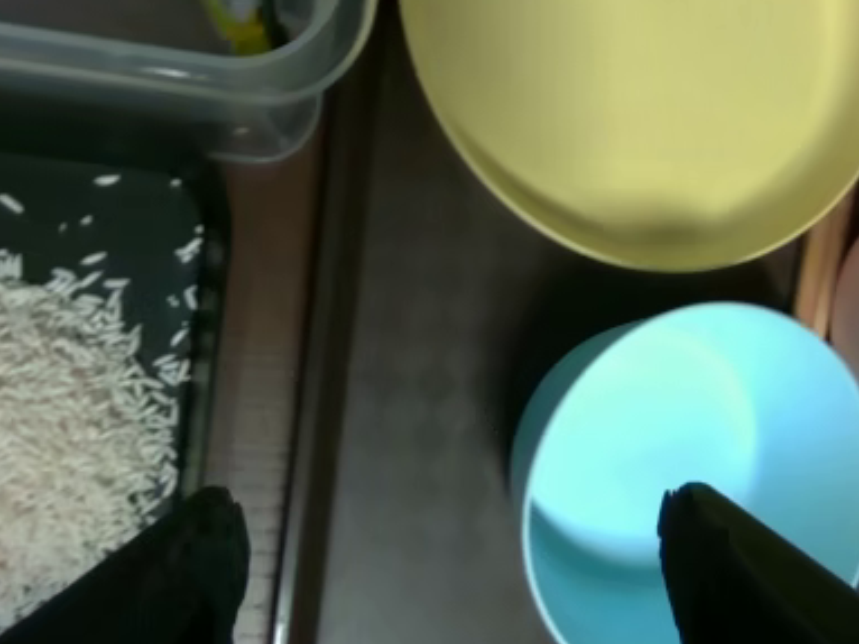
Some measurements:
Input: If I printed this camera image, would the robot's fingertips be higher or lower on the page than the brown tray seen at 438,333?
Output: In the camera image, the robot's fingertips appear lower than the brown tray seen at 438,333.
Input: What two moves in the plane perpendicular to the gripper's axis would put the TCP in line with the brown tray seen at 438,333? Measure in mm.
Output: It's 2 millimeters left and 53 millimeters down in the gripper's frame.
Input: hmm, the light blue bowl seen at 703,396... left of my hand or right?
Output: I'd say right.
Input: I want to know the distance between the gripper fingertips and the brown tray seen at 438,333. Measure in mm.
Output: 145 millimeters away.
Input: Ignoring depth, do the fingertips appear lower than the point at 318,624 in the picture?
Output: No.
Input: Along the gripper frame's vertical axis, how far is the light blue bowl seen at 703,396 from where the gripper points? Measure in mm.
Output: It's 82 millimeters down.
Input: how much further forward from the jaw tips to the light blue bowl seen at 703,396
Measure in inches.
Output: Around 5.5 inches forward.
